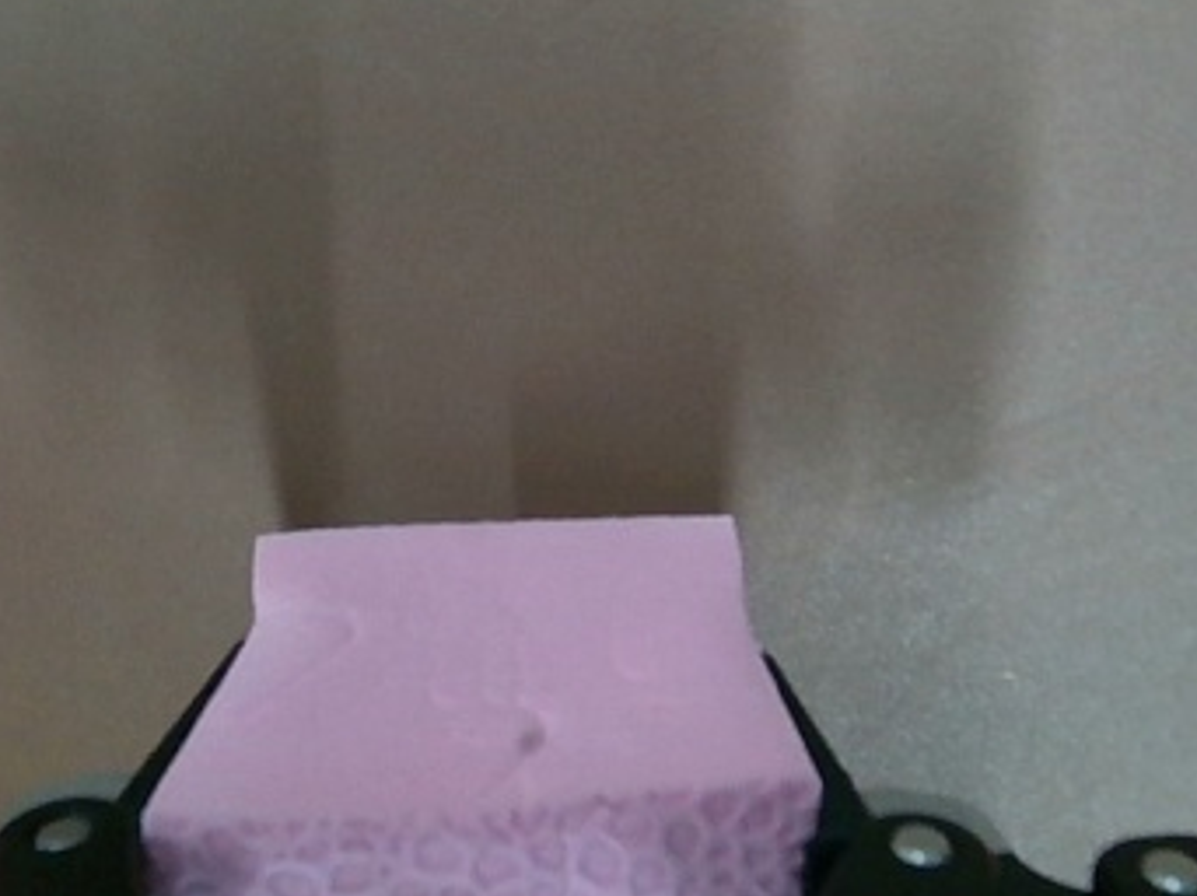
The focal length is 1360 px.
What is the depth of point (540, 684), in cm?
13.2
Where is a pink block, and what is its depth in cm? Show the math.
Location: (484, 810)
Endpoints: (155, 796), (817, 796)
Apparent size = 817 - 155 = 662 px
True size ~ 5.8 cm
Depth = focal length * true size / apparent size = 1360 * 5.8 / 662 = 11.9 cm
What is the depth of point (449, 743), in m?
0.123
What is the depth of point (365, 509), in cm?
18.9
